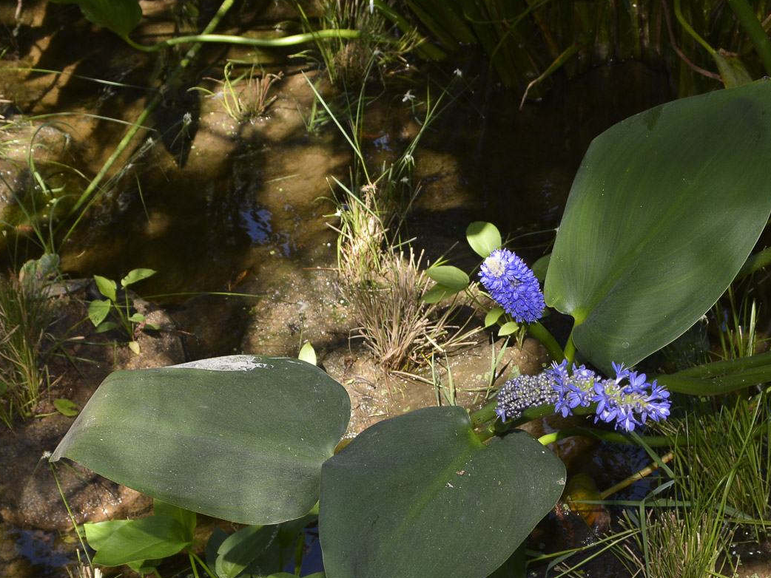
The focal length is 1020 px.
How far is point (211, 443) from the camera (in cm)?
61.6
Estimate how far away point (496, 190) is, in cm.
106.3
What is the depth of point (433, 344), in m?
0.905
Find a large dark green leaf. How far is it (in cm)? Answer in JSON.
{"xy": [215, 434], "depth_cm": 61.9}
